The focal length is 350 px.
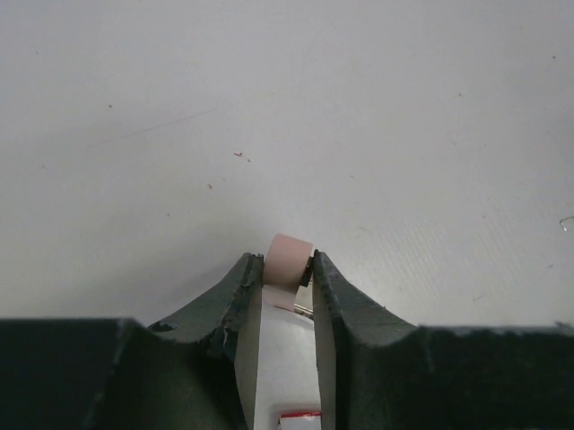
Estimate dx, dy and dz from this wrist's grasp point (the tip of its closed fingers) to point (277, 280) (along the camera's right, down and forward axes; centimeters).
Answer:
(-0.4, 0.8, -0.2)

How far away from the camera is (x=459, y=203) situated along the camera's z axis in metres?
0.235

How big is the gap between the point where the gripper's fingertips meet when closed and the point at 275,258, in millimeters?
8

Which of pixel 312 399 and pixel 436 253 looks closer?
pixel 312 399

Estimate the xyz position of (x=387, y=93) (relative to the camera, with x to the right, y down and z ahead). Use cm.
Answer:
(7.1, -8.9, 25.0)

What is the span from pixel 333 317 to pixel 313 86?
19.9cm

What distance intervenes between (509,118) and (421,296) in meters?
0.155

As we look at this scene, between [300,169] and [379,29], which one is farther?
[379,29]

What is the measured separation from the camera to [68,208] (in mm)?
200

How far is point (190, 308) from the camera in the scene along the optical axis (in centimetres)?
8.7

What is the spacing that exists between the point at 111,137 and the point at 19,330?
0.207 meters

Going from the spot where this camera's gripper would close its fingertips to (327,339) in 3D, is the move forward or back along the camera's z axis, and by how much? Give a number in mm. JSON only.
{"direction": "back", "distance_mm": 65}

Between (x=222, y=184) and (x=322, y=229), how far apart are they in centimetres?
6.7

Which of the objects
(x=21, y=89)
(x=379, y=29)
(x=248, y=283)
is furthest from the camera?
(x=379, y=29)

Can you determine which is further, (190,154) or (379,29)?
(379,29)

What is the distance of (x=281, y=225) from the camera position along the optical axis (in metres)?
0.214

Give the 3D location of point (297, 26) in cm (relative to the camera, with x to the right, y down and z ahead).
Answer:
(0.7, -14.0, 25.5)

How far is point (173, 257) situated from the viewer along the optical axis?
201 millimetres

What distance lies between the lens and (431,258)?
22.2cm

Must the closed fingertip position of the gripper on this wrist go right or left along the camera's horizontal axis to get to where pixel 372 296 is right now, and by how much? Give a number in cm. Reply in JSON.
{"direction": "right", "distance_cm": 5.1}

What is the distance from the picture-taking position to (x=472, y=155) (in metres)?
0.247

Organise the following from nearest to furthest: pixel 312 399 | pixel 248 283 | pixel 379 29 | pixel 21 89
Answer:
pixel 248 283 → pixel 312 399 → pixel 21 89 → pixel 379 29

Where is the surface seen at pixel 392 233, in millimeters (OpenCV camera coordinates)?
(67, 9, 223)

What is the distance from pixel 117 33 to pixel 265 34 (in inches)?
3.94

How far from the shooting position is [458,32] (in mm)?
275

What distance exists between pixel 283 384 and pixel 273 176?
0.122 m

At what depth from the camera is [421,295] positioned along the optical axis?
215 millimetres
